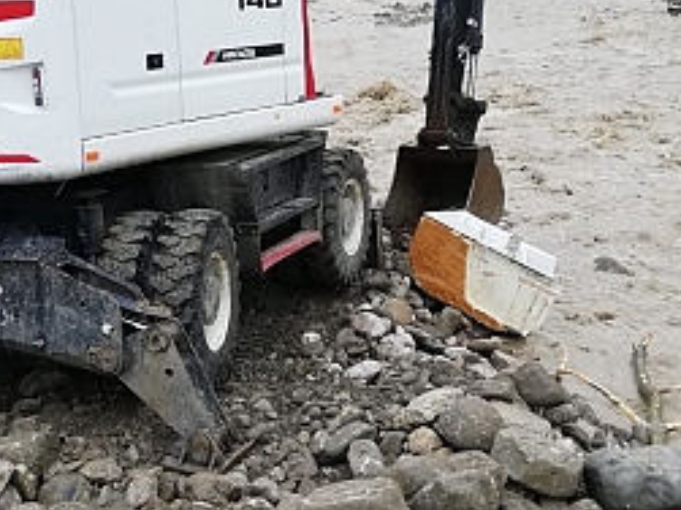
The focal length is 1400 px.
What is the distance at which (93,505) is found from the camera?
195 inches

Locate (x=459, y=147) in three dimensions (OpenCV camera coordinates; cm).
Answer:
(77, -70, 908)

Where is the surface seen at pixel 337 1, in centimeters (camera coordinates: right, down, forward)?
(-7, -644, 3513)

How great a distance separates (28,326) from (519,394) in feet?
7.66

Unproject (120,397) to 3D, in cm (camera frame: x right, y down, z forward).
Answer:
(-94, 60, 595)

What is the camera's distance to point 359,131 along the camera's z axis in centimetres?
1500

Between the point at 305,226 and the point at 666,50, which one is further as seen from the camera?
the point at 666,50

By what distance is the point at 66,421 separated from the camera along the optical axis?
18.8 feet

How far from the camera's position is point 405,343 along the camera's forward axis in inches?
277

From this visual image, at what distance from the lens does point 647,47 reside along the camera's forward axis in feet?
70.4

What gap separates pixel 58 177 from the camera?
535cm

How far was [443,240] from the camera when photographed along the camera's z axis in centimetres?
755

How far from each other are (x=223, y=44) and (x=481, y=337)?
2213 mm

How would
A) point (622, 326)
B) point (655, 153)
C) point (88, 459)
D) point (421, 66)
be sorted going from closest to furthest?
1. point (88, 459)
2. point (622, 326)
3. point (655, 153)
4. point (421, 66)

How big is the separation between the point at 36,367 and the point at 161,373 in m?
1.25

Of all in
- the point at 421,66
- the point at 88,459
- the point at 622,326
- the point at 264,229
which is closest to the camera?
the point at 88,459

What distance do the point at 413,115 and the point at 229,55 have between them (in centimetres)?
976

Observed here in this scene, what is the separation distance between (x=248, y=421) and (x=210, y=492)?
2.52 feet

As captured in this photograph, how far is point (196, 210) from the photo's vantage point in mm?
6088

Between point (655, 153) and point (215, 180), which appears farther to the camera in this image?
point (655, 153)

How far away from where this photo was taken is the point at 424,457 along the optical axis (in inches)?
213

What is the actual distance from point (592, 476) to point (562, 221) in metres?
5.54
